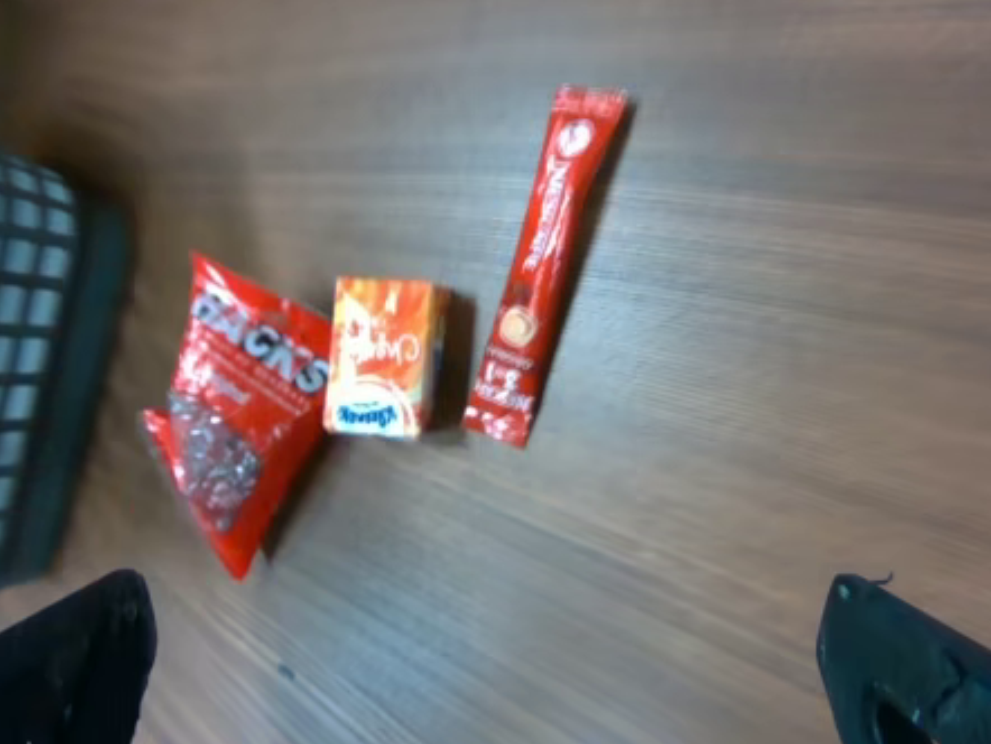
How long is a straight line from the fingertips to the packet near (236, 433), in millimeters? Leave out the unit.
311

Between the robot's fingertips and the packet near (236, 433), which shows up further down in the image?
the robot's fingertips

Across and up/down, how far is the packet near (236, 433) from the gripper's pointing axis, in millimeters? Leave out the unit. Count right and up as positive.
-131, -129

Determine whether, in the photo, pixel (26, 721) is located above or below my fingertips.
below

